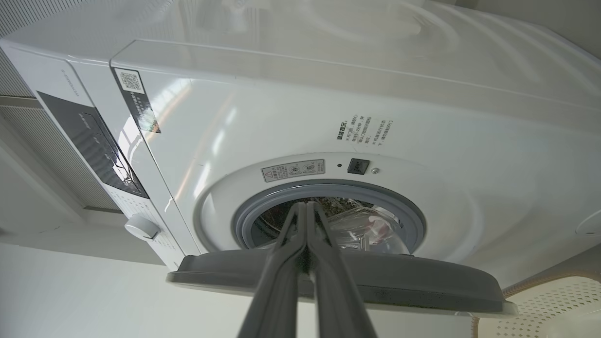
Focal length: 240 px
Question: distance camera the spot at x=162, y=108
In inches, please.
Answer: Its depth is about 9.1 in.

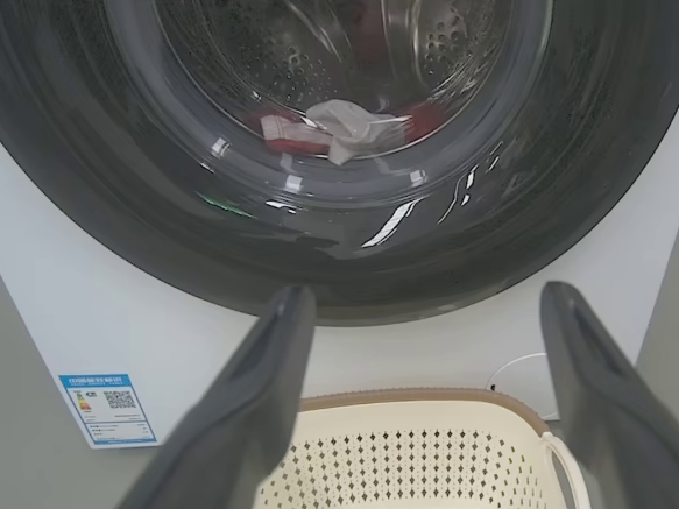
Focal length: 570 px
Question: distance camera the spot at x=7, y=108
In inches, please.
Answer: Its depth is about 16.4 in.

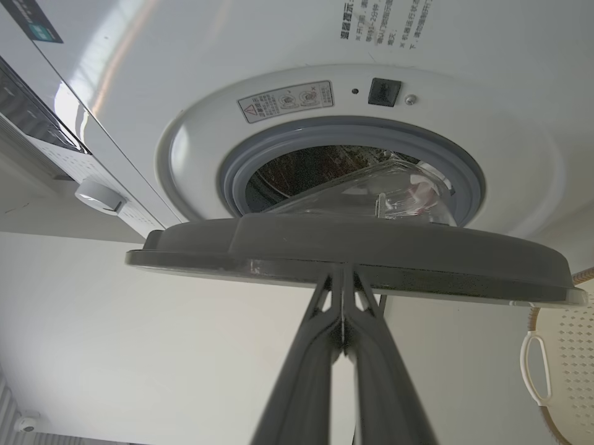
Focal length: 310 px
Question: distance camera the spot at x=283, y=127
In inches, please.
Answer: Its depth is about 11.3 in.

